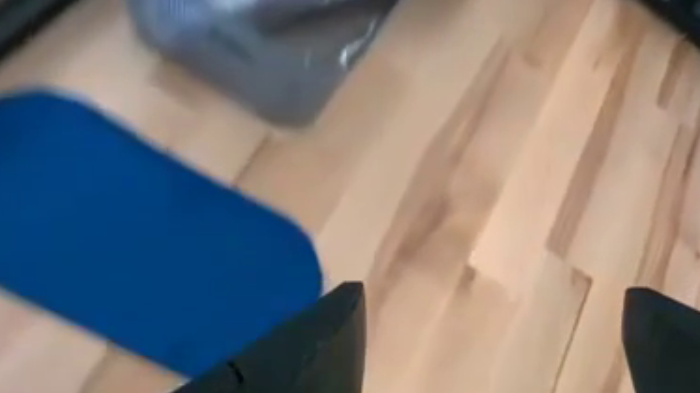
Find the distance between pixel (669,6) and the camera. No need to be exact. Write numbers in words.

fifty-one centimetres

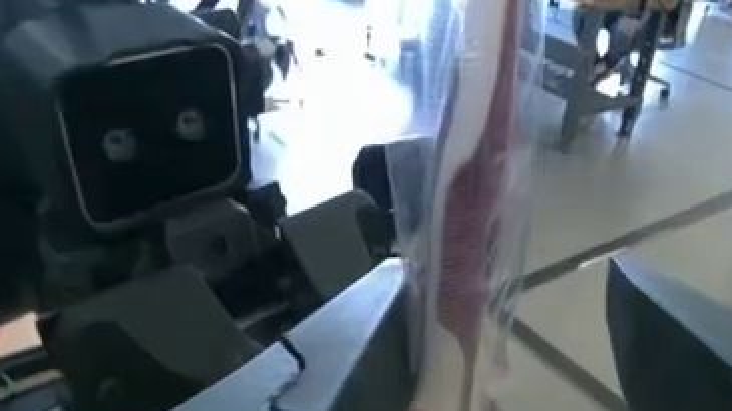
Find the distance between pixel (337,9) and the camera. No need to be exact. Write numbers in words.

four hundred seventy-four centimetres

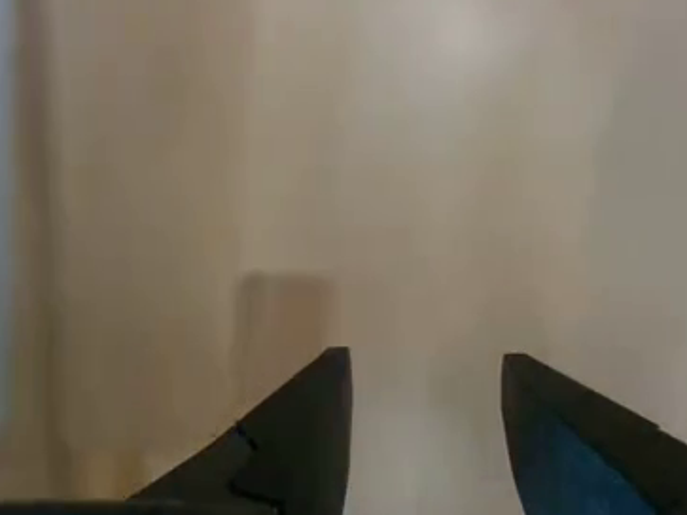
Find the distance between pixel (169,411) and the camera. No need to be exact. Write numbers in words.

sixteen centimetres

